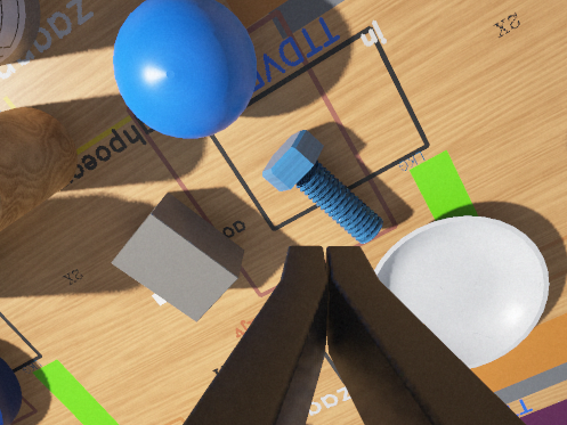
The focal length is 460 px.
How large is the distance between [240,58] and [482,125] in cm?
14.6

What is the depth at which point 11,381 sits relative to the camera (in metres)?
0.325

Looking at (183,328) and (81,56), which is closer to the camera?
(81,56)

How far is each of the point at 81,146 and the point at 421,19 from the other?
0.203 m

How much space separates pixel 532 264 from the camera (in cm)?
27.4

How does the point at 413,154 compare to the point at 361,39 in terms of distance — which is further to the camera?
the point at 413,154

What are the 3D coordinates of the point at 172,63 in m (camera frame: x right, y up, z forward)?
(-0.045, 0.061, 0.186)

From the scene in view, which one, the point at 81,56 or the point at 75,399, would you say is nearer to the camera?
the point at 81,56

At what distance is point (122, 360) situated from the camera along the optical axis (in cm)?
32.4

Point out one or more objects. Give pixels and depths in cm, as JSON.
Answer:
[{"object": "ball", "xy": [185, 65], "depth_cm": 18.6}, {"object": "cylinder", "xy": [26, 163], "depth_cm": 21.7}, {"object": "bolt", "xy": [321, 186], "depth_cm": 25.0}, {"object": "bowl", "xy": [469, 284], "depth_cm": 29.3}, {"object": "block", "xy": [181, 258], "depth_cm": 25.3}]

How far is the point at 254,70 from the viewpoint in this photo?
0.698ft

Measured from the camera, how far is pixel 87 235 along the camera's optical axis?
0.288 m

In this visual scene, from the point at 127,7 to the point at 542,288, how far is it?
28.6cm

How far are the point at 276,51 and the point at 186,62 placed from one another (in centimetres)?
7.5

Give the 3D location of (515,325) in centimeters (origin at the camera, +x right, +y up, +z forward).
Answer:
(14.8, -7.2, 29.1)

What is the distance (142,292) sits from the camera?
30.3 centimetres

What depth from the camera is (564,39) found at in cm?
24.2

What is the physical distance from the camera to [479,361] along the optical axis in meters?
0.296
